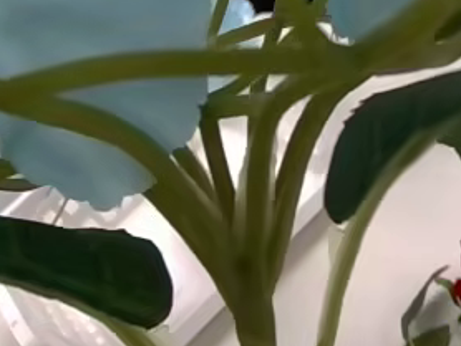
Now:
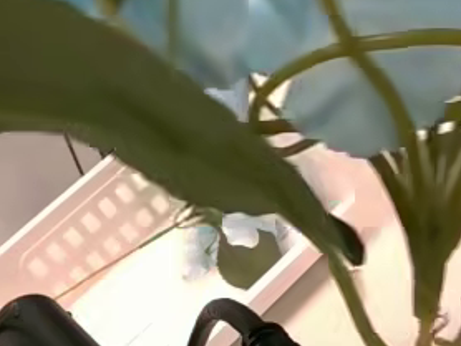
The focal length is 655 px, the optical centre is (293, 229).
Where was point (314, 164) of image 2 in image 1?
hidden
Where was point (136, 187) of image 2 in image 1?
hidden
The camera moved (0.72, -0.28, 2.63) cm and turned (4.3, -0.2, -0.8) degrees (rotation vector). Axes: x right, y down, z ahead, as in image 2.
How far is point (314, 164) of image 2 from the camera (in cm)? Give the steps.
Same point in image 1: hidden, so can't triangulate
Estimated depth ~ 65.7 cm
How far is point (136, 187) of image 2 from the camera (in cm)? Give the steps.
Same point in image 1: hidden, so can't triangulate
Estimated depth ~ 74.4 cm
